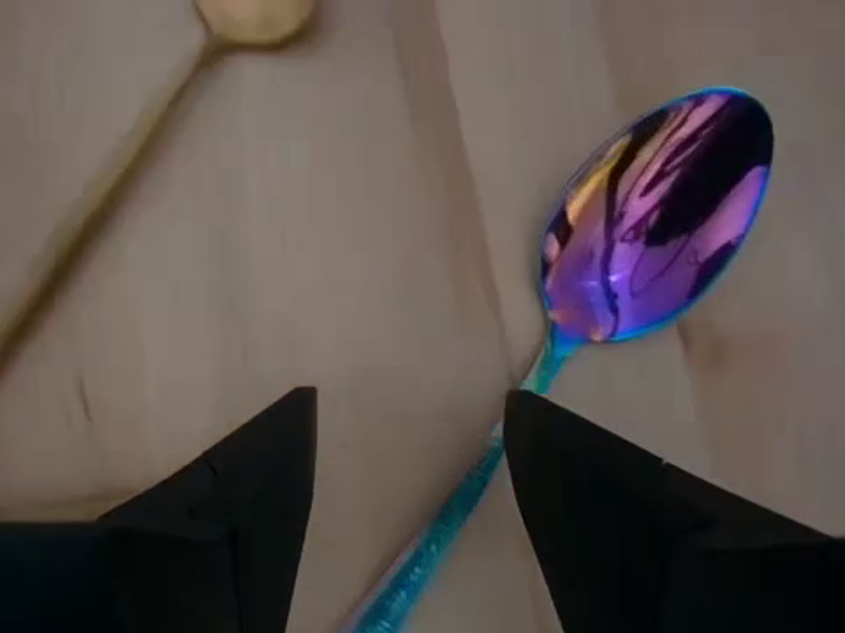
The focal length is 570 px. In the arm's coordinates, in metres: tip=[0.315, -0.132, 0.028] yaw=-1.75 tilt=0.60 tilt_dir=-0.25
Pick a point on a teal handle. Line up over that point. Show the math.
Teal handle: at (456, 516)
Where the gripper would land: (401, 432)
Offset right in the picture: about 0.014 m
Offset up in the picture: about -0.021 m
Picture right, in the arm's axes = (cos(yaw), sin(yaw)) = (cos(-1.75), sin(-1.75)) = (-0.178, -0.984)
Picture up, in the arm's axes = (-sin(yaw), cos(yaw)) = (0.984, -0.178)
Move = offset right * picture right + offset up * picture up = 0.014 * (-0.178, -0.984) + (-0.021) * (0.984, -0.178) = (-0.023, -0.010) m
New position = tip + move = (0.315, -0.132) + (-0.023, -0.010) = (0.292, -0.142) m
Length of the move = sqrt((-0.023)^2 + (-0.010)^2) = 0.025 m
Lined up to begin with (within 0.02 m)? 0.025 >= 0.02, so no
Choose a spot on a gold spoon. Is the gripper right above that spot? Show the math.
Gold spoon: at (94, 217)
Where the gripper would land: (401, 432)
Offset right in the picture: about -0.082 m
Offset up in the picture: about 0.056 m
Picture right, in the arm's axes = (cos(yaw), sin(yaw)) = (cos(-1.75), sin(-1.75)) = (-0.178, -0.984)
Picture up, in the arm's axes = (-sin(yaw), cos(yaw)) = (0.984, -0.178)
Move = offset right * picture right + offset up * picture up = -0.082 * (-0.178, -0.984) + 0.056 * (0.984, -0.178) = (0.070, 0.071) m
New position = tip + move = (0.315, -0.132) + (0.070, 0.071) = (0.385, -0.061) m
Length of the move = sqrt(0.070^2 + 0.071^2) = 0.100 m
Lined up (within 0.02 m)? 0.100 >= 0.02, so no
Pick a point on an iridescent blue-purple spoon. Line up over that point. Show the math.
Iridescent blue-purple spoon: at (662, 211)
Where the gripper would land: (401, 432)
Offset right in the picture: about 0.059 m
Offset up in the picture: about 0.049 m
Picture right, in the arm's axes = (cos(yaw), sin(yaw)) = (cos(-1.75), sin(-1.75)) = (-0.178, -0.984)
Picture up, in the arm's axes = (-sin(yaw), cos(yaw)) = (0.984, -0.178)
Move = offset right * picture right + offset up * picture up = 0.059 * (-0.178, -0.984) + 0.049 * (0.984, -0.178) = (0.038, -0.067) m
New position = tip + move = (0.315, -0.132) + (0.038, -0.067) = (0.353, -0.199) m
Length of the move = sqrt(0.038^2 + (-0.067)^2) = 0.077 m
Lined up to begin with (within 0.02 m)? 0.077 >= 0.02, so no
